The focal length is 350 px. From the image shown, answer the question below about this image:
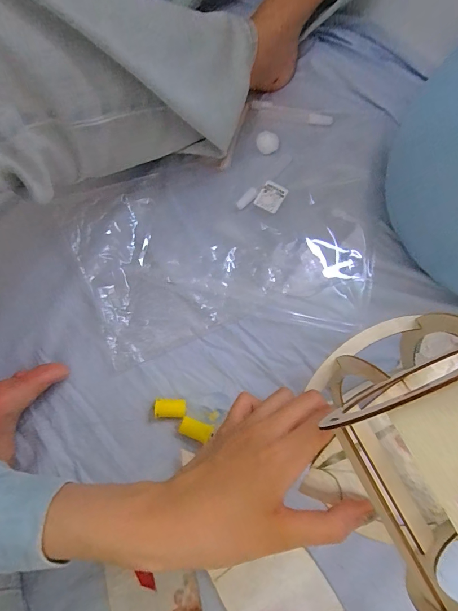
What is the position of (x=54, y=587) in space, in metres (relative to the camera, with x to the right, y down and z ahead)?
(-0.161, 0.260, 0.328)

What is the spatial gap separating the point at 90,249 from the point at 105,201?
0.06 meters

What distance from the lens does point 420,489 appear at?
0.22m

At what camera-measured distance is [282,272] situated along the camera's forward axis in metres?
0.42

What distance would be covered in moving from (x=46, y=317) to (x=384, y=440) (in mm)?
358

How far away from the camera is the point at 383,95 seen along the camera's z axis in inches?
18.96

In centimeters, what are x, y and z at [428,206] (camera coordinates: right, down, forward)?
(24.5, -12.2, 43.6)

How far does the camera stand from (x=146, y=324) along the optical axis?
15.48 inches

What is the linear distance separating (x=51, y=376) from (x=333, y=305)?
12.05 inches

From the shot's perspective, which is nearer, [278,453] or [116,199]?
[278,453]

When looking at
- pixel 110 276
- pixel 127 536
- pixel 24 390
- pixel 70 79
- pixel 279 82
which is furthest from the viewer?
pixel 279 82

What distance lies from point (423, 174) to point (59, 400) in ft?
1.64

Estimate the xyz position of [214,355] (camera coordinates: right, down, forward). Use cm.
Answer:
(-1.6, 5.5, 39.0)

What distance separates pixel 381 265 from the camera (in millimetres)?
426

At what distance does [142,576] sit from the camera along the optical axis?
0.32 meters

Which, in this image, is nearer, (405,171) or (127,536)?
(127,536)

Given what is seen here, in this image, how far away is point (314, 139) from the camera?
0.48m

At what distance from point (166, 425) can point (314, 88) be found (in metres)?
0.49

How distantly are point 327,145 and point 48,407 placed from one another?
465 mm

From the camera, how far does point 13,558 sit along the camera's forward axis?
213 mm

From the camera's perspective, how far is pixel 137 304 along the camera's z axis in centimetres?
39.9

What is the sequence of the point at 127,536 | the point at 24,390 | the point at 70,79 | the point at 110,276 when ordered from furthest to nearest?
1. the point at 110,276
2. the point at 24,390
3. the point at 70,79
4. the point at 127,536

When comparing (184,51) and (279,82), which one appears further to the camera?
(279,82)
